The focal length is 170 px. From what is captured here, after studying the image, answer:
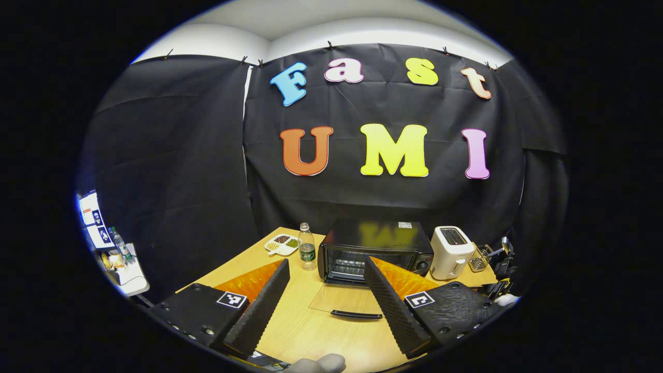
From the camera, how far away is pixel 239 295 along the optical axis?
67 millimetres

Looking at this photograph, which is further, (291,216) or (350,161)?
(291,216)

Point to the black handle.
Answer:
(356,315)

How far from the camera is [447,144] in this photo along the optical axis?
63.7 centimetres

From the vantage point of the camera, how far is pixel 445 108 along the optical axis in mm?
593

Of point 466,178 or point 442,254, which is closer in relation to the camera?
point 442,254

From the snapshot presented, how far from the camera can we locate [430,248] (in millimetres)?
347

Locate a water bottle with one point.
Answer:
[306, 247]

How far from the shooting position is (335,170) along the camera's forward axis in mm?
819

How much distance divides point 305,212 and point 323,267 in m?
0.487

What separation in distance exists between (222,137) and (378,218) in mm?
979

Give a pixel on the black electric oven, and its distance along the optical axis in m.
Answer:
(375, 248), 0.385 m

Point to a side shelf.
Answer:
(132, 282)

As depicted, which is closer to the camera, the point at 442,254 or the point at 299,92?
the point at 442,254

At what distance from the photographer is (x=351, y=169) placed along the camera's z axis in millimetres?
799

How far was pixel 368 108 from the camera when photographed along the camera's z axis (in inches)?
28.05

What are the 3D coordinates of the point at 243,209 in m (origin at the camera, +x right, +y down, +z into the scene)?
(-0.525, 0.130, 0.900)

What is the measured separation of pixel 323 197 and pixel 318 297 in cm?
56.3

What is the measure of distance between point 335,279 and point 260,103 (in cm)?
108.9

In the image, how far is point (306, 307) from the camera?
35.6cm

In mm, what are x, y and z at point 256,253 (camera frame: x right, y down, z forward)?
(-316, 304, 614)
